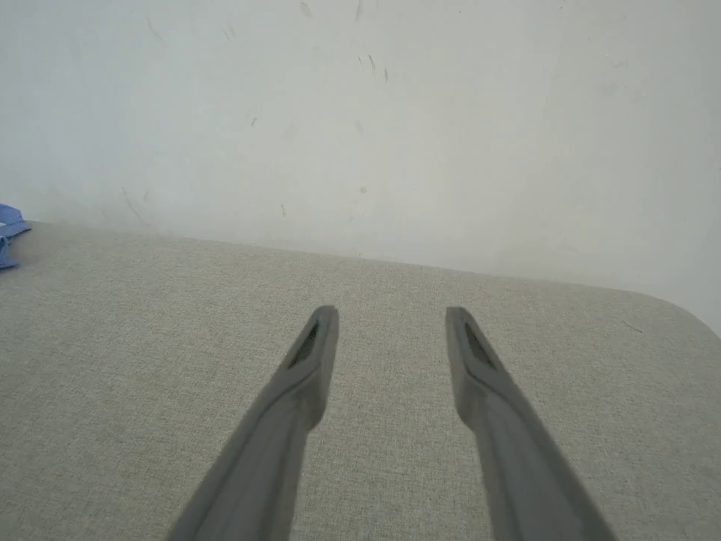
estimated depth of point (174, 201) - 62.0 centimeters
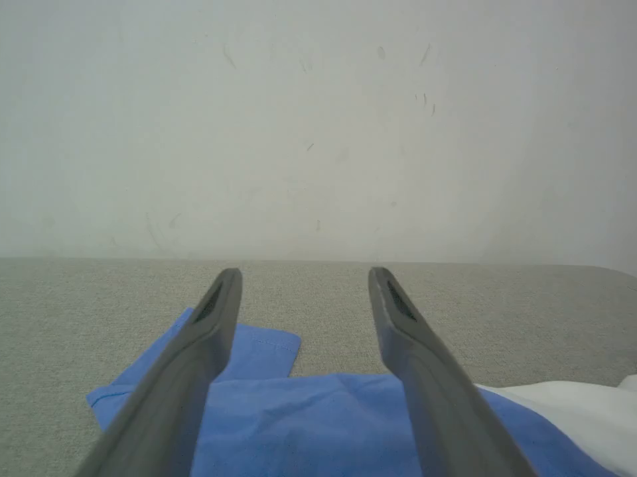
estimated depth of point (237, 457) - 17.3 centimeters
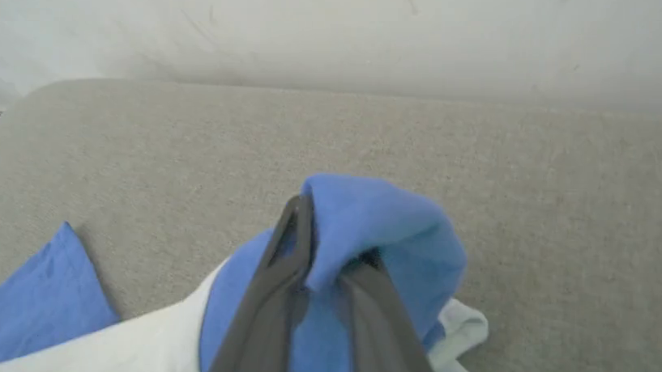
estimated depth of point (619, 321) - 16.3 centimeters
